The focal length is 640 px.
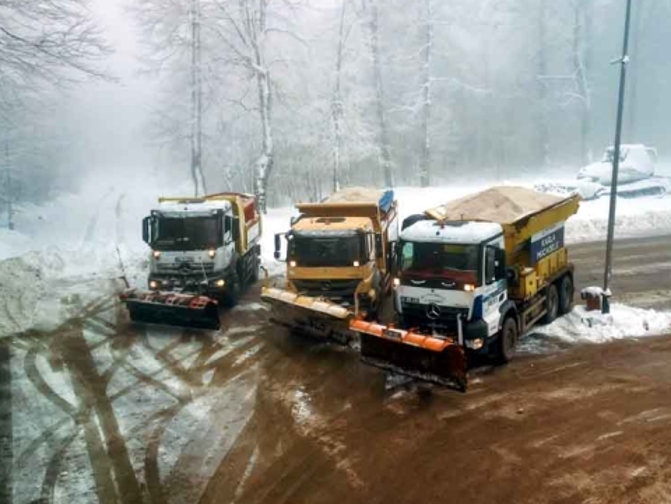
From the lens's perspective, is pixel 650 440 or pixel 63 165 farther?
pixel 63 165

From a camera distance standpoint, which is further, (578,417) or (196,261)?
(196,261)

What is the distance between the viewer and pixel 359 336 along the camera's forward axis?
13.6 m

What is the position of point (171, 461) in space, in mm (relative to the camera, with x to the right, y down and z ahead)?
(-2609, 3335, 10444)

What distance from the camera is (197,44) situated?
113 feet

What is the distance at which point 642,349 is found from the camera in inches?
558

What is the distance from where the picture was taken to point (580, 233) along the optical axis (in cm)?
2824

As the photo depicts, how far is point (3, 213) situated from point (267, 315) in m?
33.1

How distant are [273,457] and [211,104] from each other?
3211 centimetres

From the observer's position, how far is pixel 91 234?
1293 inches

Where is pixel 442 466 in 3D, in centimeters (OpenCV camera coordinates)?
(164, 328, 972)

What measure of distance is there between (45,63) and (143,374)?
6739 mm

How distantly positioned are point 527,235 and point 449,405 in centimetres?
475

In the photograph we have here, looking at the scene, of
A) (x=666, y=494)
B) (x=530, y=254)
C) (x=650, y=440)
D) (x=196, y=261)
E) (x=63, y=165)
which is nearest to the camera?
(x=666, y=494)

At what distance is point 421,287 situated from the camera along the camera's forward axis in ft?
43.3

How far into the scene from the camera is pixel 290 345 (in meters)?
15.7

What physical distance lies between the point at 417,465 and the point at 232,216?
38.4 ft

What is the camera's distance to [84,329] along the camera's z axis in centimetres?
1744

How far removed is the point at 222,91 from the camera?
4044cm

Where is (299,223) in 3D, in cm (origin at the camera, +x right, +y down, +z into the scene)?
(-92, -75, 1680)

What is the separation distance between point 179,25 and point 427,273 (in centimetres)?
2674

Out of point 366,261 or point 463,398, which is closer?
point 463,398

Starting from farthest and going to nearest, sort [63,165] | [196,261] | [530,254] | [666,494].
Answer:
[63,165] > [196,261] > [530,254] > [666,494]
